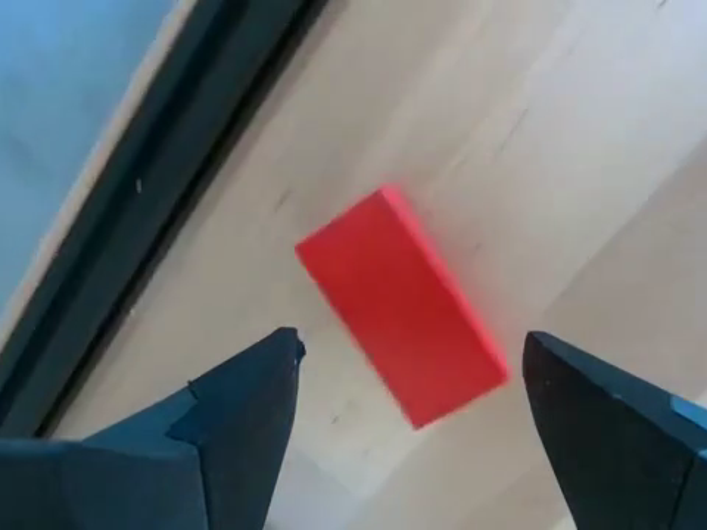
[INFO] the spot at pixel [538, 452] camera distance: 0.138 m
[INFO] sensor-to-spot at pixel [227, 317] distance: 0.150 m
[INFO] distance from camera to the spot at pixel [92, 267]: 0.143 m
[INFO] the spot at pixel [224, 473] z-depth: 0.067 m
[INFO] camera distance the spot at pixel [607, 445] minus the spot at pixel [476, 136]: -0.054 m
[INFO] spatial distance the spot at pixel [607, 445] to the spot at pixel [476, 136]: 0.083 m
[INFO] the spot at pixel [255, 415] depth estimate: 0.077 m
